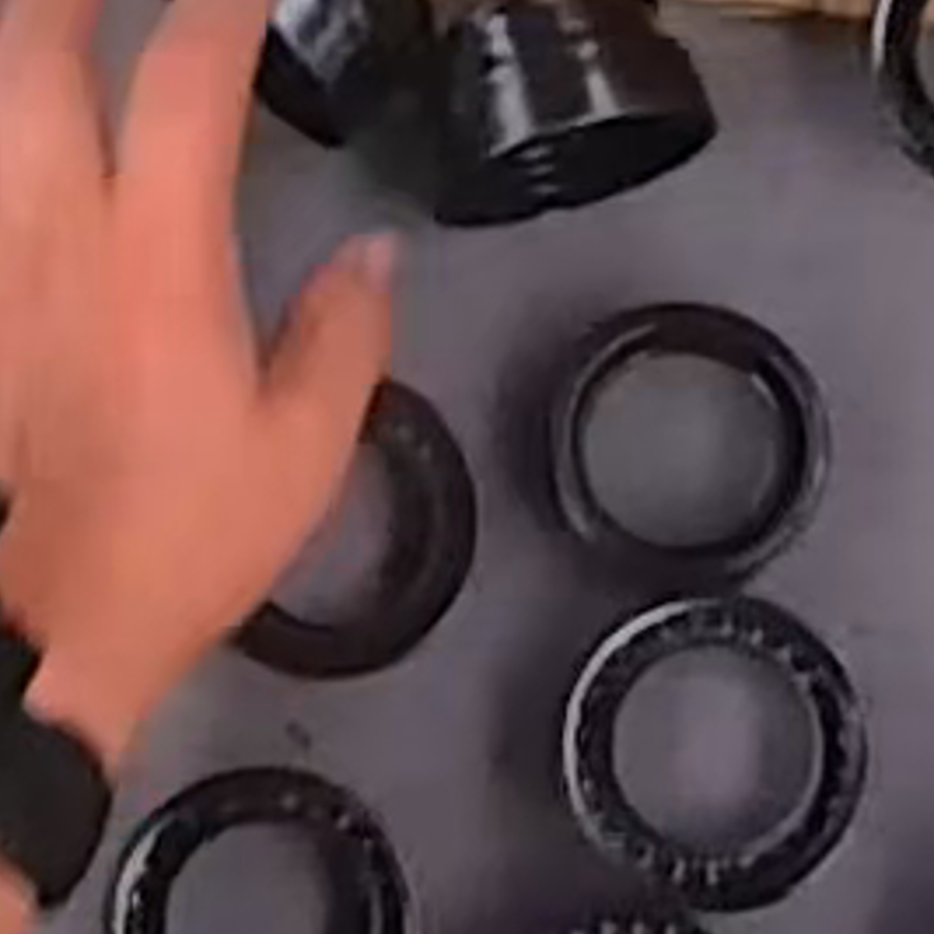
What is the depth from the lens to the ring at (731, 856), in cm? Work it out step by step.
Opposite edges: (712, 594), (712, 914)
Real span parallel to the image plane ≈ 7.3 cm
Span in the image = 914 - 594 = 320 px
Focal length ≈ 2300 px
Distance from the camera = focal length · real span / span in the image = 2300 · 7.3 / 320 = 52.5 cm
